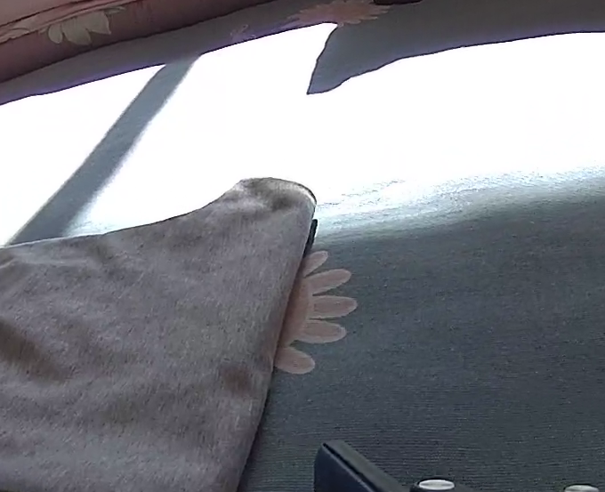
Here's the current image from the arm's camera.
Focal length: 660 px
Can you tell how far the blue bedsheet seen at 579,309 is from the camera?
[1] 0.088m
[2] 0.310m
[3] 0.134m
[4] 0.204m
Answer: 2
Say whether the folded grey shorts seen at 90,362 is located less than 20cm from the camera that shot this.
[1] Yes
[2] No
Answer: 2
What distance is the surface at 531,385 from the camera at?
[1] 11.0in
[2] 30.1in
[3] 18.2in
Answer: 1
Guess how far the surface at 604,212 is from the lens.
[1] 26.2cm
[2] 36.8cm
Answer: 2
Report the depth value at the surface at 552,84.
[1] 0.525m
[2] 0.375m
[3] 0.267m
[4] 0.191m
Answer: 1
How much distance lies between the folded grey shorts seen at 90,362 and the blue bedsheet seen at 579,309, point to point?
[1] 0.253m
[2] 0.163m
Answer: 1
